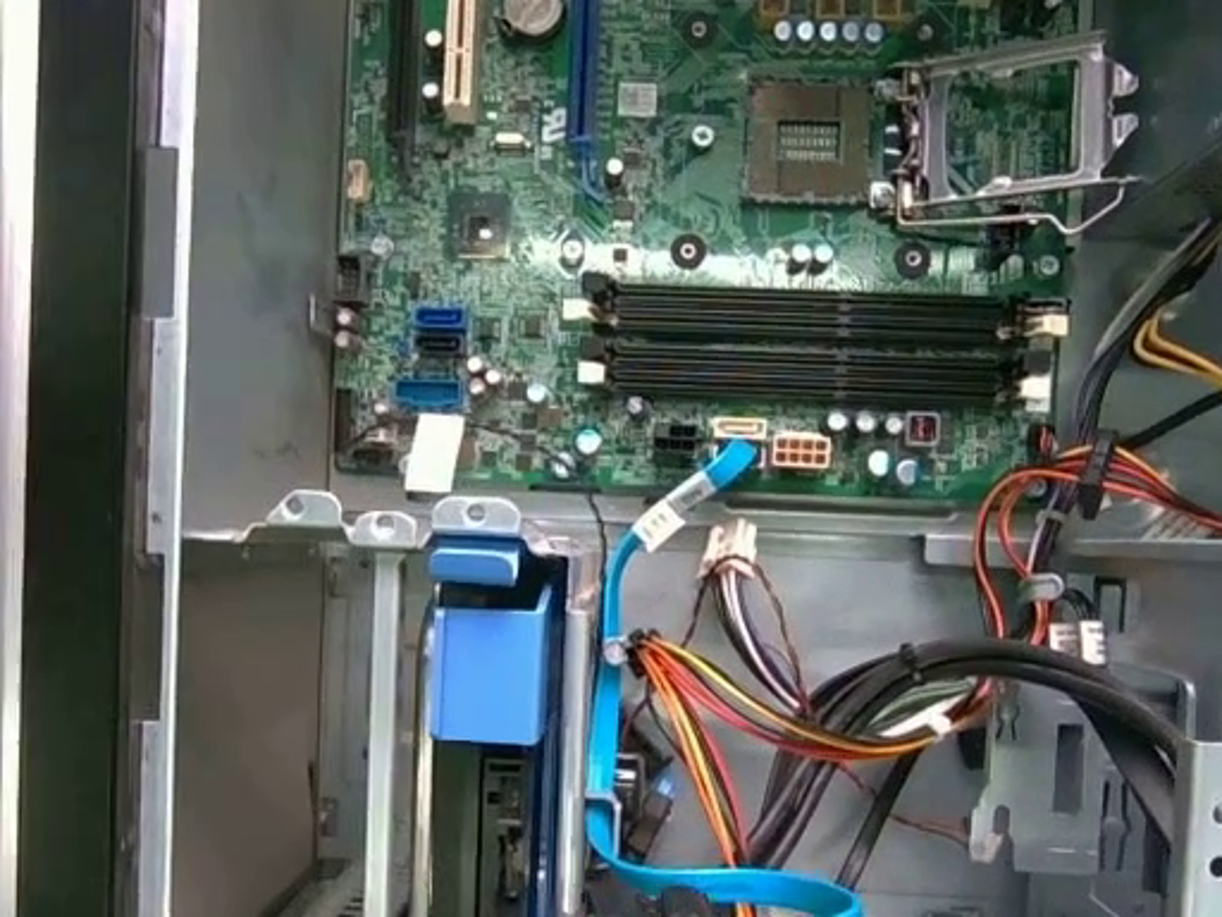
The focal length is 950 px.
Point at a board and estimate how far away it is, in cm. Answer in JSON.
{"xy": [480, 225], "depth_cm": 32.2}
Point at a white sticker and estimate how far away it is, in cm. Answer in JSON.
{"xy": [636, 96], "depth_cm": 31.8}
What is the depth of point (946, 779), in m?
0.333
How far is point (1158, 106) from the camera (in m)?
0.272
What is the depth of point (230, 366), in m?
0.257
